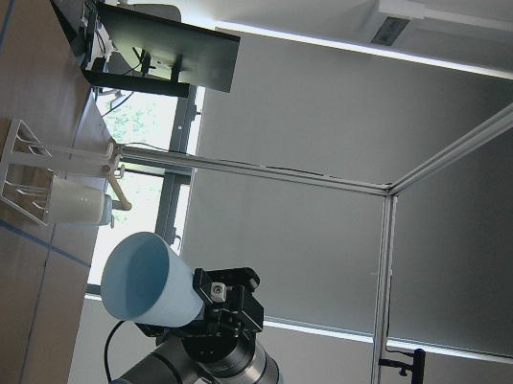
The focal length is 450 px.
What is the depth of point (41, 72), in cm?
80.5
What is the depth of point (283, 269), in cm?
260.5
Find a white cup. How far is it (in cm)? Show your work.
Location: (75, 203)
Edges: (48, 199), (102, 207)
Apparent span = sqrt((102 - 48)^2 + (207 - 199)^2) = 55 px
Physical span: about 8.5 cm
Distance from the camera = focal length * physical span / apparent span = 450 * 8.5 / 55 = 69.5 cm
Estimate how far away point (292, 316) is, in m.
2.564
